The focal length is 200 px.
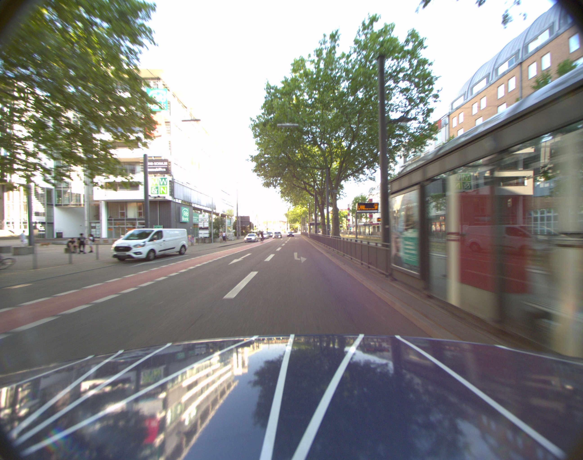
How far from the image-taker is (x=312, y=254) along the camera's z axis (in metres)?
14.3

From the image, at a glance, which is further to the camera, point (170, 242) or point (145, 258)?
point (170, 242)

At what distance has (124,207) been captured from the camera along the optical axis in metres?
32.4

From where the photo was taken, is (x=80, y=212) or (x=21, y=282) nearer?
(x=21, y=282)

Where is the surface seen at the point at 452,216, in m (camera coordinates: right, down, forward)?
(2.52, -0.25, 3.22)

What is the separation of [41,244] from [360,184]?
40.5m

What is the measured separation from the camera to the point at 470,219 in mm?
3189

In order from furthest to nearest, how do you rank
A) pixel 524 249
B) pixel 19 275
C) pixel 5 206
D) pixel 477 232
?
pixel 5 206 → pixel 19 275 → pixel 477 232 → pixel 524 249

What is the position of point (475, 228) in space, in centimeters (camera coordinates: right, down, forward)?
(277, -5, 309)

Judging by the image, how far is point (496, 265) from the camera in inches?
98.6

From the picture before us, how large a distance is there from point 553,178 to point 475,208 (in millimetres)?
19673

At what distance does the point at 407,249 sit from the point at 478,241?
1.41 metres

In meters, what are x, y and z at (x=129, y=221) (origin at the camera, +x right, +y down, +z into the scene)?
(-25.82, -1.74, 32.42)

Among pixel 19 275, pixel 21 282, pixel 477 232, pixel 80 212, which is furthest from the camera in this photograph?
pixel 80 212

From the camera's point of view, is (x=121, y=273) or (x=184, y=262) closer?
(x=121, y=273)

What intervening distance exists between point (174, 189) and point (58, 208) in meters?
24.7

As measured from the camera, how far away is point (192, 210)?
38.9 m

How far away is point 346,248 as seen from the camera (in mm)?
9854

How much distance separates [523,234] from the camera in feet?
8.96

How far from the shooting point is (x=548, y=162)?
2.37m

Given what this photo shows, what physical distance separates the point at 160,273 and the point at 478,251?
10428mm

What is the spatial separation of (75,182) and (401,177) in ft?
56.2

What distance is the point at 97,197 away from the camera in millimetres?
30535
